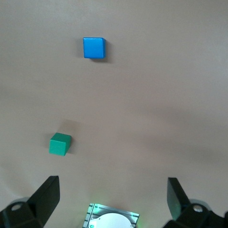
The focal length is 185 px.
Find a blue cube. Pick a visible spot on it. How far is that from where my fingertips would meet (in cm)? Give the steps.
Where the fingertips would meet: at (115, 181), depth ~ 16.4 cm
Blue cube: at (94, 48), depth ~ 46.2 cm
Forward = object depth - fingertip depth = 46.2 - 16.4 = 29.8 cm
Right of the fingertips ~ -7.3 cm
Down from the fingertips ~ -22.7 cm
Total distance = sqrt(forward**2 + right**2 + down**2) = sqrt(29.8**2 + (-7.3)**2 + (-22.7)**2) = 38.2 cm
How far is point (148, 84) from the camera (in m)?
0.539
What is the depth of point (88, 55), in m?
0.468
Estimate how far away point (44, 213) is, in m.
0.124
